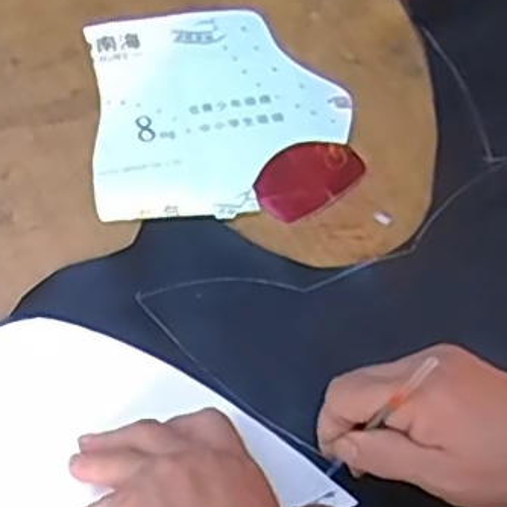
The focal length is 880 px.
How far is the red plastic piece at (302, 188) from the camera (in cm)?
51.4
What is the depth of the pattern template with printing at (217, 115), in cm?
53.4
